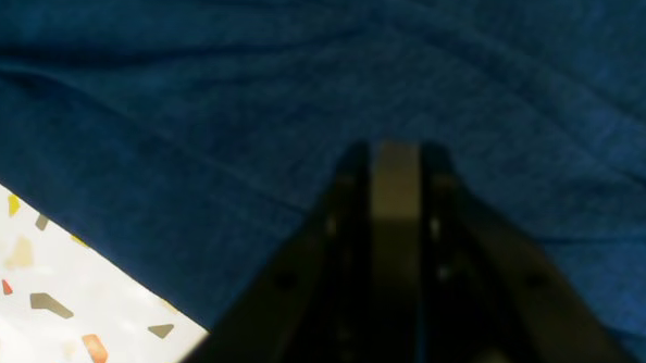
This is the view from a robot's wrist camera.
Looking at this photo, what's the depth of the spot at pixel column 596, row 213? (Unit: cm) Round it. ~15 cm
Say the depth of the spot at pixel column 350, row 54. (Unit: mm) ~186 mm
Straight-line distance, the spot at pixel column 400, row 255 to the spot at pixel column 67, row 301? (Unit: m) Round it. ~0.17 m
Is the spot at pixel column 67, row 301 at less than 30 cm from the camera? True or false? true
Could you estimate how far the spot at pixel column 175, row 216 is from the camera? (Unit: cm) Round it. ~21 cm
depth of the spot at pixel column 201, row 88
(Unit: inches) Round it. ~8 in
